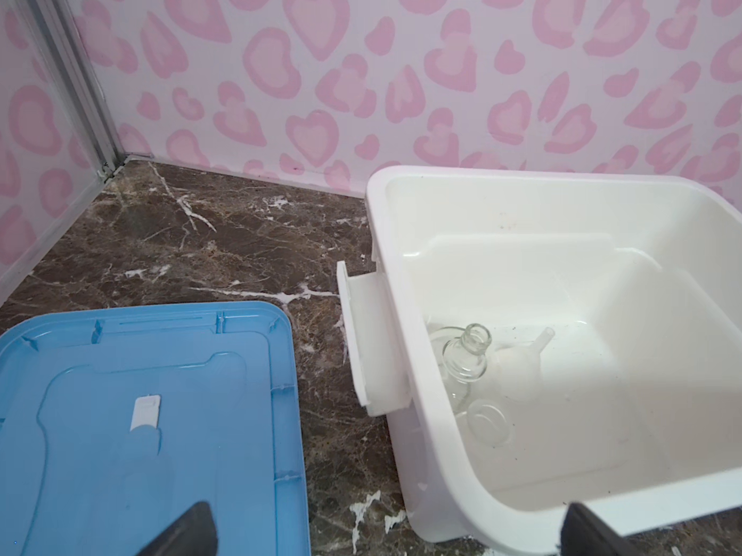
Tell me the gap between the fingertips and the blue lid near (51, 488).
A. 6.6 inches
B. 11.7 inches
C. 20.9 inches
D. 37.3 inches
Answer:
B
